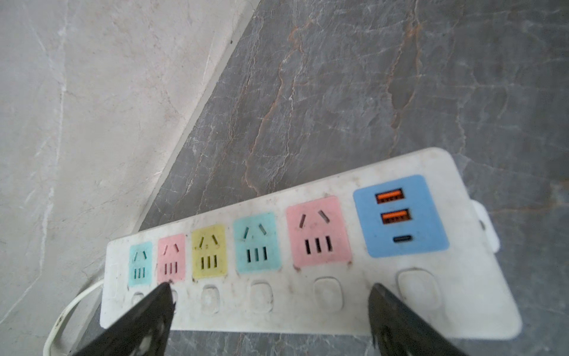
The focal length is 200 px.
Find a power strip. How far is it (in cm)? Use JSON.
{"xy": [461, 293], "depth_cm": 8.0}
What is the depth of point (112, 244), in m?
0.191
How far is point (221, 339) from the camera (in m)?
0.162
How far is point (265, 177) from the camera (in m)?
0.175
